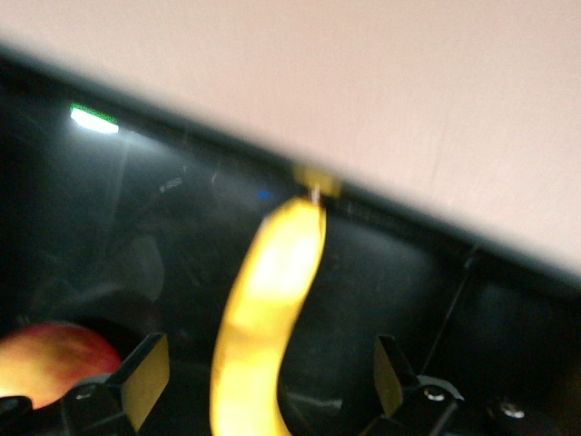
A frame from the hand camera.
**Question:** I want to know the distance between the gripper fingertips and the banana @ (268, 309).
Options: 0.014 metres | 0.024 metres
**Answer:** 0.024 metres

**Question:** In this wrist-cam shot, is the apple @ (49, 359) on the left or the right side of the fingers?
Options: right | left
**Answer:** left

